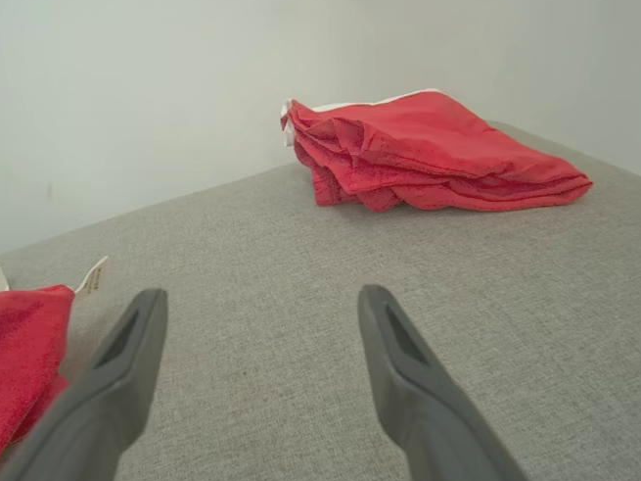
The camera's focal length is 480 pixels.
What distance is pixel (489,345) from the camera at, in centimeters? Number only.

21.5

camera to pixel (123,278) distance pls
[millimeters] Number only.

309

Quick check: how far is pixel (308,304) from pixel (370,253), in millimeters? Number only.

55

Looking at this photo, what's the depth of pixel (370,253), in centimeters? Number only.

28.6

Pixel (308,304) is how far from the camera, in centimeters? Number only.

25.4

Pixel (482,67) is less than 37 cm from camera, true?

no

